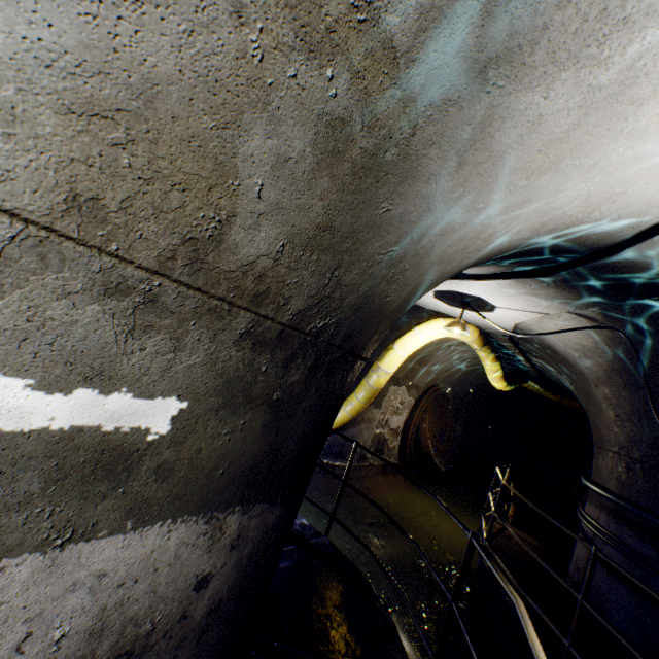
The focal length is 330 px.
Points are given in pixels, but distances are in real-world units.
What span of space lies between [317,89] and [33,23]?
616 millimetres

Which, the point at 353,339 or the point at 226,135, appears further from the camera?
the point at 353,339

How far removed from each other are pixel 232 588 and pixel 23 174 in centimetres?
198

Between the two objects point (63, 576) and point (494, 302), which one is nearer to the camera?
point (63, 576)

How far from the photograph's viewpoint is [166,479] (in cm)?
125

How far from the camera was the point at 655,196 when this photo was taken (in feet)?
6.57

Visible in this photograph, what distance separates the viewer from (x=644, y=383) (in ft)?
12.5

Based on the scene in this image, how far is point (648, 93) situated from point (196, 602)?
114 inches

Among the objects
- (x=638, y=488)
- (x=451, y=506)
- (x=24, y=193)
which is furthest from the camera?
(x=451, y=506)

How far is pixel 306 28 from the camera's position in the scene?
821 mm

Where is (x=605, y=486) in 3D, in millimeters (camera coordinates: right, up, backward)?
(4199, -2385, -5004)

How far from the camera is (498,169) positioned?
57.7 inches

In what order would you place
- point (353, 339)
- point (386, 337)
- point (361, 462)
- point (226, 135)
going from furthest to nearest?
point (361, 462) > point (386, 337) > point (353, 339) > point (226, 135)

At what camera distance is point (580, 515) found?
5477 mm

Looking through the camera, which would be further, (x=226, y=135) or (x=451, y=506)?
(x=451, y=506)

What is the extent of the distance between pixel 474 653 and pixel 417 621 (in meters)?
0.93

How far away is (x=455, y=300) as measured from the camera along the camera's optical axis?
17.9ft

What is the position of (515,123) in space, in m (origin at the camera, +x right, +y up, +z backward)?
(0.72, 0.80, -1.28)

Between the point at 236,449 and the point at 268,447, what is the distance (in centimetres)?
20

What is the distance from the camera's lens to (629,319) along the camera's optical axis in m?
3.84

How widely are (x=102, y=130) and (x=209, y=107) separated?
25 cm

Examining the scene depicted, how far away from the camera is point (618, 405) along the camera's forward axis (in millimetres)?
4719

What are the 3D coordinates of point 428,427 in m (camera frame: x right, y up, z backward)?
(3.09, -3.06, -10.26)
